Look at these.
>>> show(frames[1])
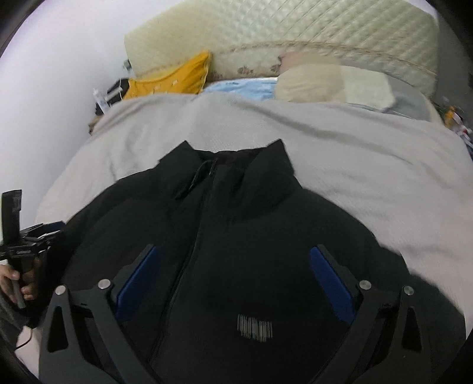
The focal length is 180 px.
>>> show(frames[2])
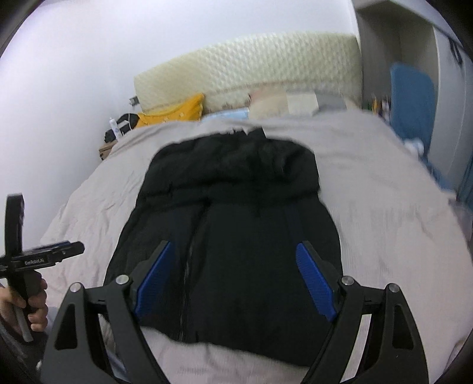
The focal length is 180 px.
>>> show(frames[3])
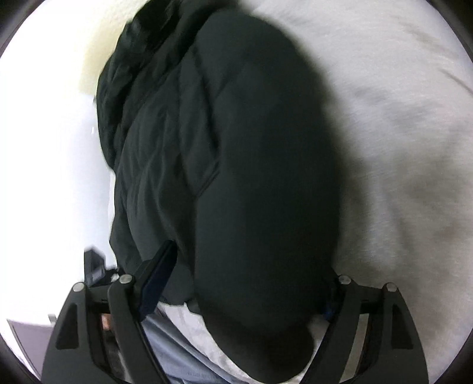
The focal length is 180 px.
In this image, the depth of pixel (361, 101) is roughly 7.4 centimeters.
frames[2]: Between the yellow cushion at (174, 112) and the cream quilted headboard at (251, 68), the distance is 61.9 centimeters.
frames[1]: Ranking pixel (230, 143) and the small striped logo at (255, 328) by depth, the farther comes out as pixel (230, 143).
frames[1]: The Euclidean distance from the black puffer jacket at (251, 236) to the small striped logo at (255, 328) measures 9.7 centimeters.
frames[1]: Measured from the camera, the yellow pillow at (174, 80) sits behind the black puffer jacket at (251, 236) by 50.3 centimeters.
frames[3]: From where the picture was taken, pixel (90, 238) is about 116.4 centimeters away.
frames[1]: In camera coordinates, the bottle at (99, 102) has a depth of 85.2 centimeters.
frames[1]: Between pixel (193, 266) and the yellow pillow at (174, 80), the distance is 83.8 centimeters.
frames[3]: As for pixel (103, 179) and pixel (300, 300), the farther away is pixel (103, 179).
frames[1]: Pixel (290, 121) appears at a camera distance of 36.2 centimeters.
